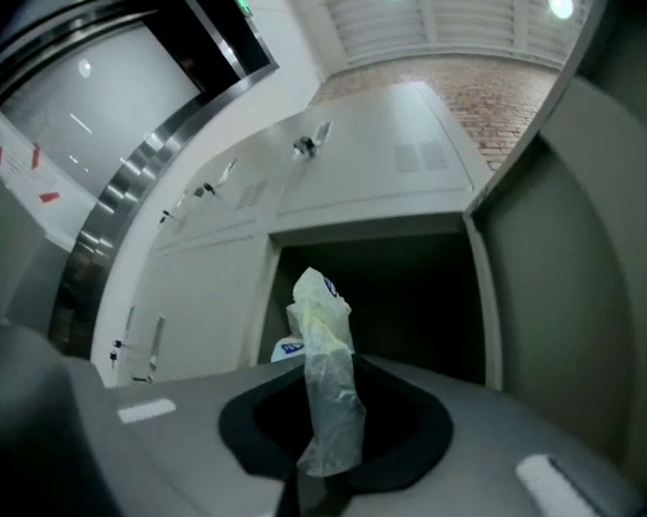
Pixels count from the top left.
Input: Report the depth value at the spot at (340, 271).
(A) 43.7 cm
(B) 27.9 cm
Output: B
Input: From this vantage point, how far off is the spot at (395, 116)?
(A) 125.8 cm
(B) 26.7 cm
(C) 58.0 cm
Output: B
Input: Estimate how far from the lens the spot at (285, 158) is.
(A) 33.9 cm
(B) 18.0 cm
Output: A
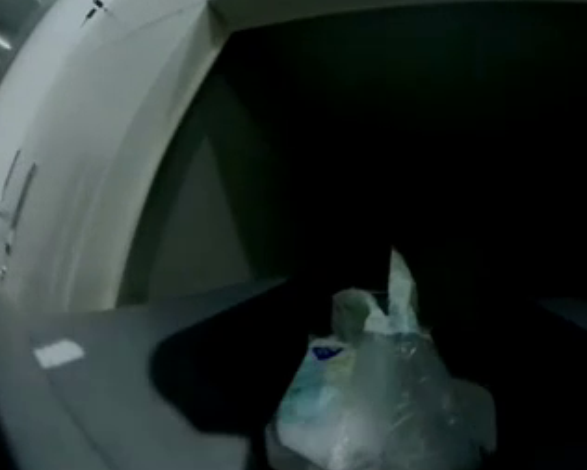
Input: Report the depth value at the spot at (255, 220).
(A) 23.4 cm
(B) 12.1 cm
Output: A
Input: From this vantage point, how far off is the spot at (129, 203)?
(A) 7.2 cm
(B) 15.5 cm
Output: B
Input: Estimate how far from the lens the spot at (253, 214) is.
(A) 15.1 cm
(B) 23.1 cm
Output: B
